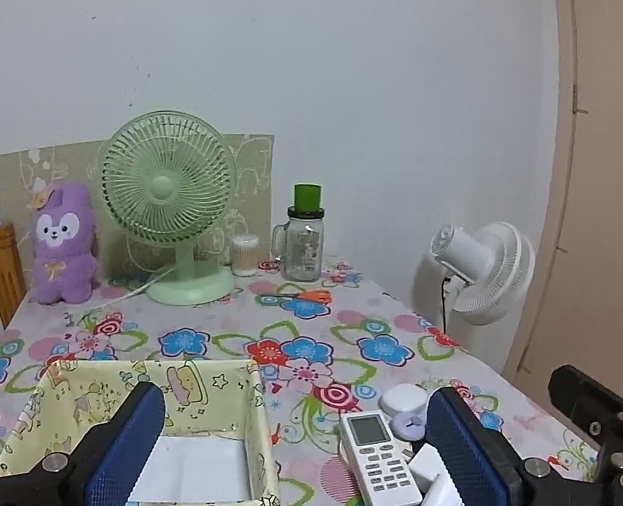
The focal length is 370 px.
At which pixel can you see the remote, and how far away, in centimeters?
(378, 462), 29.0 centimeters

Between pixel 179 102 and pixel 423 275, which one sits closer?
pixel 179 102

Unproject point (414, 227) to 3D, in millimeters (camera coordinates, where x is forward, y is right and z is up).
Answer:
(1011, 287, 72)

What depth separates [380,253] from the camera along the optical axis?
0.989 metres

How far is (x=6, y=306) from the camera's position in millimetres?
572

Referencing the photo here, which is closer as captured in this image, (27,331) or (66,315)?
(27,331)

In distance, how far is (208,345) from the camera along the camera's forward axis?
502 mm

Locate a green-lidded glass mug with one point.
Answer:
(306,243)

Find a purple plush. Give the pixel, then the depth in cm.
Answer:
(63,246), 56.2 cm

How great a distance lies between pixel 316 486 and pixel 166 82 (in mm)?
719

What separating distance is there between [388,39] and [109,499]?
97.0cm

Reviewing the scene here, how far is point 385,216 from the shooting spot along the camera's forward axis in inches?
37.73

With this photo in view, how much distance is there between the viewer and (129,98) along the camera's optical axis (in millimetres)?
625

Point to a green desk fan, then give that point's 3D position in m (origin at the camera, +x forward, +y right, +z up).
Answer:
(166, 201), at (0.516, -0.211, 0.079)

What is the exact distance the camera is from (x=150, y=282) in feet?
2.105

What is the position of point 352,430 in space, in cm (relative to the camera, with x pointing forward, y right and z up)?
(32.9, 4.1, -17.0)

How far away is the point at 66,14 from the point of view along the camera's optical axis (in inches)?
19.75

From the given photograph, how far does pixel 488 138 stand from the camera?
1.022m

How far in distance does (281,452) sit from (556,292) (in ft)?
4.212

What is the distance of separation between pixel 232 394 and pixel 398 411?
0.187 meters

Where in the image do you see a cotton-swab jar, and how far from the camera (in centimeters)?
(245, 254), 74.9 centimeters

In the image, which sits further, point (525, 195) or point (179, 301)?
point (525, 195)
